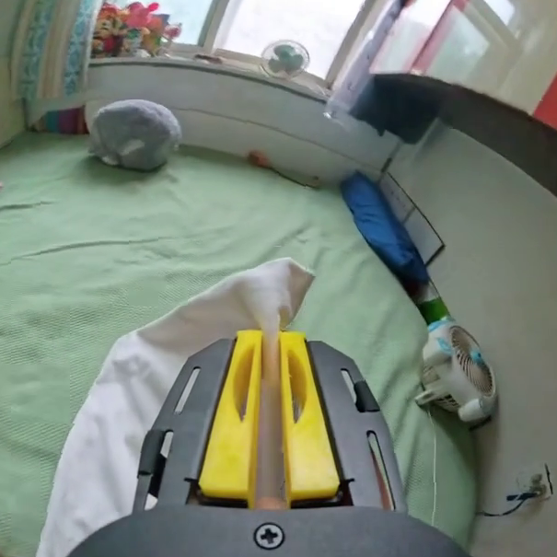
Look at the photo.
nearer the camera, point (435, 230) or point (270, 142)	point (435, 230)
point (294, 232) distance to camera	901 millimetres
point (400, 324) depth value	731 millimetres
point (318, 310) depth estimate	658 millimetres
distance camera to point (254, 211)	934 millimetres
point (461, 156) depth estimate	902 millimetres
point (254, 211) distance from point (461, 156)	911 millimetres
